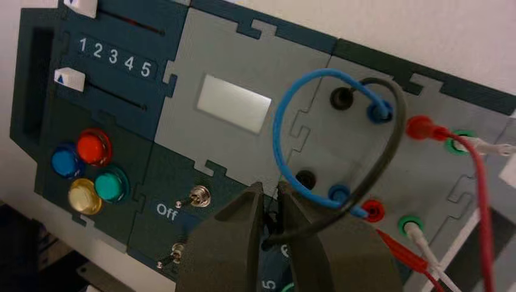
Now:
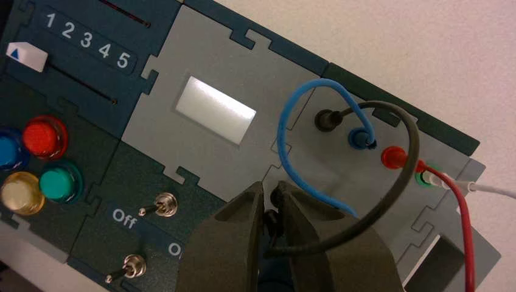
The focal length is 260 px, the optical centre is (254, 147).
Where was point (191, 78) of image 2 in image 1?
[207, 77]
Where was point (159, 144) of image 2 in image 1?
[187, 141]
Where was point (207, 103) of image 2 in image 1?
[224, 98]
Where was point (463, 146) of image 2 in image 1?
[500, 105]
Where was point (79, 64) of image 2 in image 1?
[110, 79]
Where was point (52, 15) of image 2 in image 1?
[84, 40]
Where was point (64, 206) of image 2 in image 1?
[117, 205]
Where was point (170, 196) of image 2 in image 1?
[203, 188]
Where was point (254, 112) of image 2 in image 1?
[270, 100]
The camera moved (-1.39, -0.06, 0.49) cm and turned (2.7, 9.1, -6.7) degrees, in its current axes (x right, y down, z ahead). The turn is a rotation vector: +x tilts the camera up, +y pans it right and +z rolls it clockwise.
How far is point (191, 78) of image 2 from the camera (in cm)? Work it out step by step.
In image 1: (207, 77)
Lens distortion: small
Without the rotation = (207, 77) rotated by (-2.7, -9.1, 6.7) degrees = (172, 80)
Disparity in x = 172 - 191 = -19 px
Pixels from centre = 172 - 254 = -82 px
Depth = (focal length × move right - pixels from centre × move ahead) / disparity = (260 × (-1.39) - (-82) × 0.49) / (-19) = (-361.4 - (-40.18)) / (-19) = -321.22 / (-19) = 16.9 cm
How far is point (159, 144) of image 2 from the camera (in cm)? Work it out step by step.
In image 1: (187, 141)
Lens distortion: small
Without the rotation = (187, 141) rotated by (-2.7, -9.1, 6.7) degrees = (141, 143)
Disparity in x = 141 - 159 = -18 px
Pixels from centre = 141 - 254 = -113 px
Depth = (focal length × move right - pixels from centre × move ahead) / disparity = (260 × (-1.39) - (-113) × 0.49) / (-18) = (-361.4 - (-55.37)) / (-18) = -306.03 / (-18) = 17.0 cm
